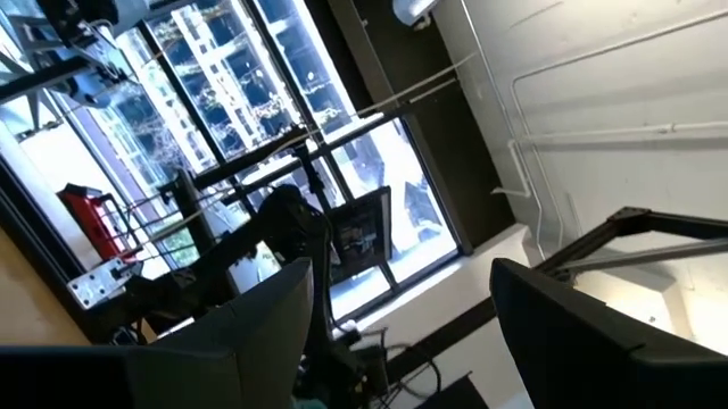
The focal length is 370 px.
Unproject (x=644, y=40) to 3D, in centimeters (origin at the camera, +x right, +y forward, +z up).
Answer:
(153.7, 202.0, 93.4)

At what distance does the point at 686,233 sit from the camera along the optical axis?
714 mm

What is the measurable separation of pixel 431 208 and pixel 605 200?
149.3 centimetres

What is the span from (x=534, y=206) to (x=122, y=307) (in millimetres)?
3572

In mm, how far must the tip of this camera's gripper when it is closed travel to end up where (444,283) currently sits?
3467

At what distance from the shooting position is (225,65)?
323.7cm

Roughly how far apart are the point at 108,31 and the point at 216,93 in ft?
4.325

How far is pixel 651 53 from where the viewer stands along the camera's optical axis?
6.634ft

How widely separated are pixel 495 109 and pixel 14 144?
335.6cm

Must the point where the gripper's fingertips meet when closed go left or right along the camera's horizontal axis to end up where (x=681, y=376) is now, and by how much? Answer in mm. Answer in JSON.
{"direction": "right", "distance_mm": 32}

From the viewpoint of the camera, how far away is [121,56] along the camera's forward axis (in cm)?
211.0

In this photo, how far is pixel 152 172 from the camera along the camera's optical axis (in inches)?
124.02

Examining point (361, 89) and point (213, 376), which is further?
point (361, 89)

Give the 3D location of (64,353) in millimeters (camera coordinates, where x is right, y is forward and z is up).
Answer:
(-29, 35, -14)

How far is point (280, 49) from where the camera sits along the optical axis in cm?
331.4

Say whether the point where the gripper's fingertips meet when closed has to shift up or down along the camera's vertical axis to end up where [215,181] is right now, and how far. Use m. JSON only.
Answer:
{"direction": "up", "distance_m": 0.107}

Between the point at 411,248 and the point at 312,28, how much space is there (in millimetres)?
2277

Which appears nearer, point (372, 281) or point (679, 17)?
point (679, 17)

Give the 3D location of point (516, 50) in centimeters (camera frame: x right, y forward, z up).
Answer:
(116.2, 284.0, 122.7)

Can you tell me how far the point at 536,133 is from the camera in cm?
310.2

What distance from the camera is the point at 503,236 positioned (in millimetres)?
3712

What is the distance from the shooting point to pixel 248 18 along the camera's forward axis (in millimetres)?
3249

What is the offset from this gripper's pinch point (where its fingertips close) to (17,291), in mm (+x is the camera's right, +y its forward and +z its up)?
(-496, 397, -97)

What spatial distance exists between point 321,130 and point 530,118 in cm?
183.6

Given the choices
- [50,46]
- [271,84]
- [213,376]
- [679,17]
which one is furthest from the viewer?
[271,84]

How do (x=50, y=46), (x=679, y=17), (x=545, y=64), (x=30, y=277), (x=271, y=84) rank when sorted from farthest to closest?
(x=271, y=84) > (x=545, y=64) > (x=50, y=46) > (x=679, y=17) > (x=30, y=277)
